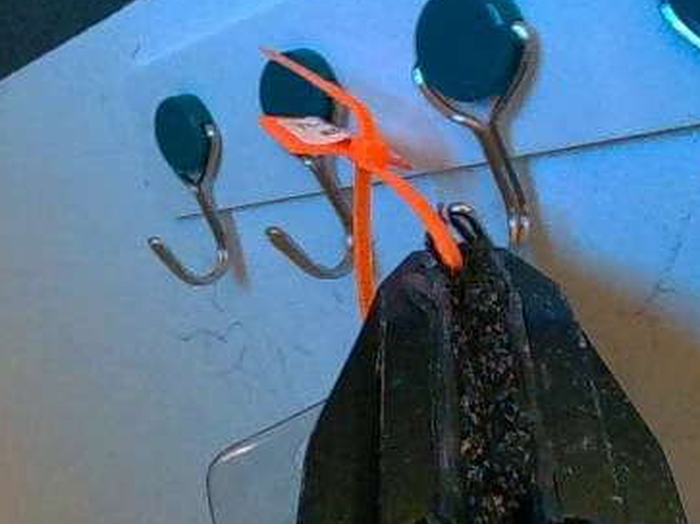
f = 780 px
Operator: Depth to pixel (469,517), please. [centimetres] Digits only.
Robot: 6.9
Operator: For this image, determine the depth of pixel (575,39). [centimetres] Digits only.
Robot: 10.8
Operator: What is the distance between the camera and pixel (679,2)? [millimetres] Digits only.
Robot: 96
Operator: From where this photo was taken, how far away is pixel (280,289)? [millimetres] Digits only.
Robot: 184
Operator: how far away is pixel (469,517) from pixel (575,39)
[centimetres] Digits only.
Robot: 7.0
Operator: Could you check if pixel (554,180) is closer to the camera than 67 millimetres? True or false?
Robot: False.
